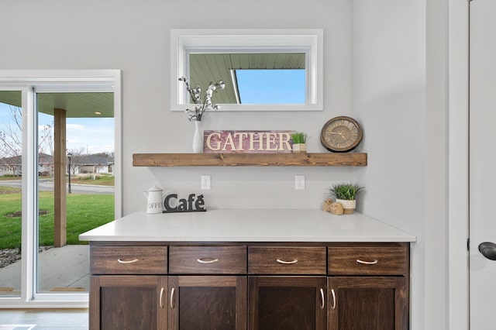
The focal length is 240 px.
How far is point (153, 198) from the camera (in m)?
1.838
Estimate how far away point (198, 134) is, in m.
1.924
